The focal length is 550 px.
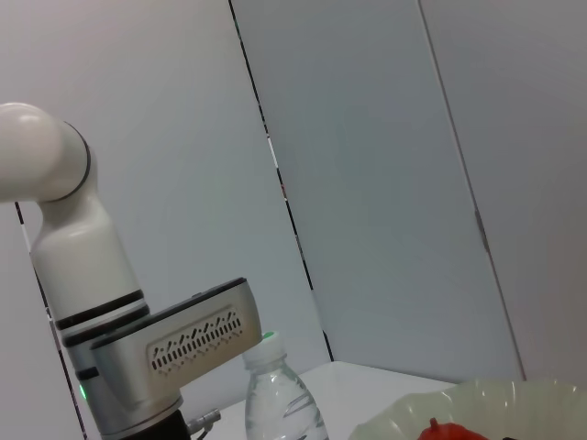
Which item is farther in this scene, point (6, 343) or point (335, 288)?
point (335, 288)

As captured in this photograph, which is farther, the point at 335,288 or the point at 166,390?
the point at 335,288

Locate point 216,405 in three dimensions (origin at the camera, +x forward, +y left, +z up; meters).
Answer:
(0.886, 0.131, -0.293)

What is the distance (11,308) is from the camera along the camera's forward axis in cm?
78.5

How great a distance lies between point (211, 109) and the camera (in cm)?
93.1

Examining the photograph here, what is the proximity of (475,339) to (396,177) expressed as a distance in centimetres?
22.0

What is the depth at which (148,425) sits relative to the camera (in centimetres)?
30.7

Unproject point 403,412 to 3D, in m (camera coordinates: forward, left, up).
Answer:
(0.535, -0.099, -0.184)

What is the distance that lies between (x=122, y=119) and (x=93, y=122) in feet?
0.14

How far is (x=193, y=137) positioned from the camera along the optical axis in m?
0.92

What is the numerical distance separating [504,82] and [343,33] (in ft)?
0.84

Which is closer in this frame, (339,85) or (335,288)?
(339,85)

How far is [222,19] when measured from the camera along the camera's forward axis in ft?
3.14

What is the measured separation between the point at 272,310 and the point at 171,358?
63.1cm

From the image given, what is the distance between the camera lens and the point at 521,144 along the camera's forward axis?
547mm

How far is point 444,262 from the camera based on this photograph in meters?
0.68

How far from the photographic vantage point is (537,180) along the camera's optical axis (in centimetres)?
54.1

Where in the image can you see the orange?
(444, 429)

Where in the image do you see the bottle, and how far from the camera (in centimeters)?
[280,396], 40.7 centimeters
